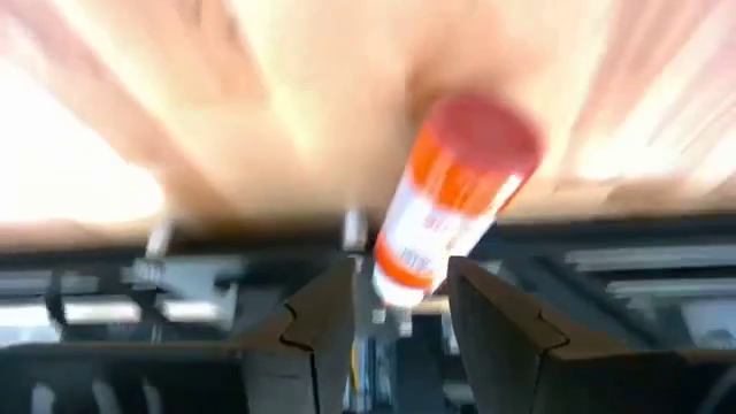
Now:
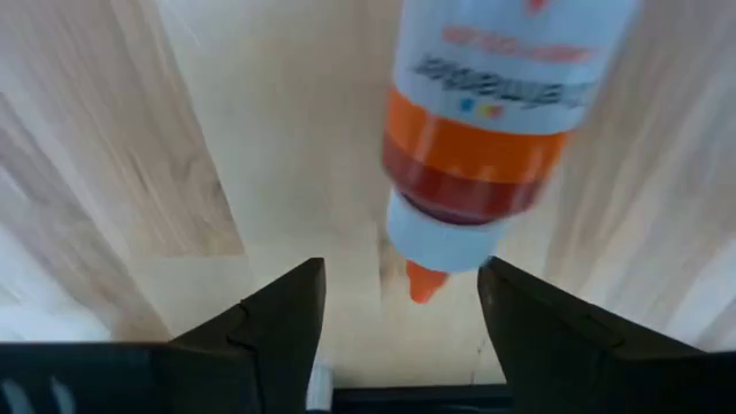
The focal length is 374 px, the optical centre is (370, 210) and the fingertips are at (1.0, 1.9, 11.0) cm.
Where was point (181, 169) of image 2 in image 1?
[190, 9]
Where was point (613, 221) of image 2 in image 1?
[675, 41]
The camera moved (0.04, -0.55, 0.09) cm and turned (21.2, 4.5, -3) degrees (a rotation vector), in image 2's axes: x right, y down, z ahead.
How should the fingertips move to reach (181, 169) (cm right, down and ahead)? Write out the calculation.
Match in image 1: (190, 9)
Lens distortion: small, but the shift is too small to rely on once the turn is undone
Estimated depth: about 10.3 cm
Right of the camera = (x - centre x) * depth / focal length = (181 - 370) * 10.3 / 374 = -5.2 cm
Down from the camera = (y - centre y) * depth / focal length = (169 - 210) * 10.3 / 374 = -1.1 cm
Offset = (right, down, depth) - fingertips = (-5.2, -1.1, 10.3) - (1.0, 1.9, 11.0) = (-6.2, -3.0, -0.7) cm
Would the fingertips close on that exact spot? no
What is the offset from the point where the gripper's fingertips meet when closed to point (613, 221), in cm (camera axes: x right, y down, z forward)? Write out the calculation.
Match in image 1: (675, 41)
Lens distortion: small, but the shift is too small to rely on once the turn is undone
Estimated depth: about 11.7 cm
Right of the camera = (x - centre x) * depth / focal length = (613 - 370) * 11.7 / 374 = 7.6 cm
Down from the camera = (y - centre y) * depth / focal length = (221 - 210) * 11.7 / 374 = 0.3 cm
Offset = (right, down, depth) - fingertips = (7.6, 0.3, 11.7) - (1.0, 1.9, 11.0) = (6.6, -1.6, 0.7) cm
Would the fingertips close on that exact spot? no
